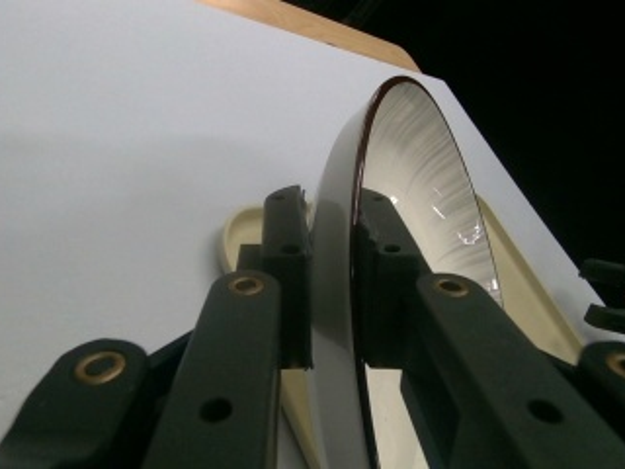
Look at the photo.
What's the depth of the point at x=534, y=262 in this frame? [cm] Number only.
54.1
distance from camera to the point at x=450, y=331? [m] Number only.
0.066
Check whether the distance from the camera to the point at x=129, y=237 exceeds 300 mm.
no
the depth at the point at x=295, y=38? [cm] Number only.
47.0
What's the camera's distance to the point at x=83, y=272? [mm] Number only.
179
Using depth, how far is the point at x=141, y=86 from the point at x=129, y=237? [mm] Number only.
119
